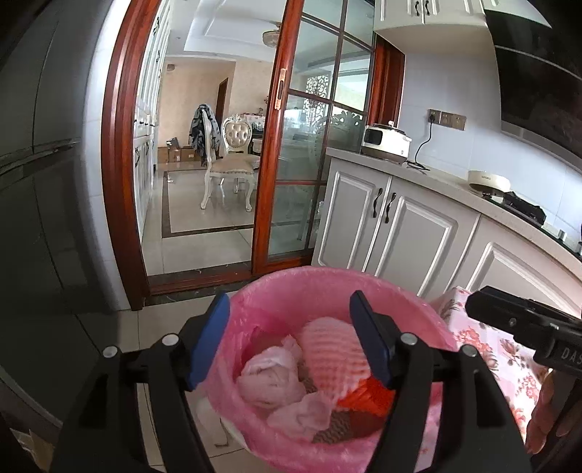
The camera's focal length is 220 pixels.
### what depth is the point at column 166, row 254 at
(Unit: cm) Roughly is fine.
141 centimeters.

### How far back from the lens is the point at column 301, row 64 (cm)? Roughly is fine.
I'd estimate 91 centimeters.

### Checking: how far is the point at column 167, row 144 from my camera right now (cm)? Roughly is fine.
That's 423 centimeters.

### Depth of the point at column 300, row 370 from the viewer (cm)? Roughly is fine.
22 centimeters.

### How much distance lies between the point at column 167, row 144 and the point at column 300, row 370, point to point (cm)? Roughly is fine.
Somewhere around 540 centimeters.

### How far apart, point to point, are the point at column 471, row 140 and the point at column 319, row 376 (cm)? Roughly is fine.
My estimate is 134 centimeters.

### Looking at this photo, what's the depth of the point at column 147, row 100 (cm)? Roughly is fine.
Looks like 141 centimeters.

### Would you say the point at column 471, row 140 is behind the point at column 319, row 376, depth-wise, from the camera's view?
yes

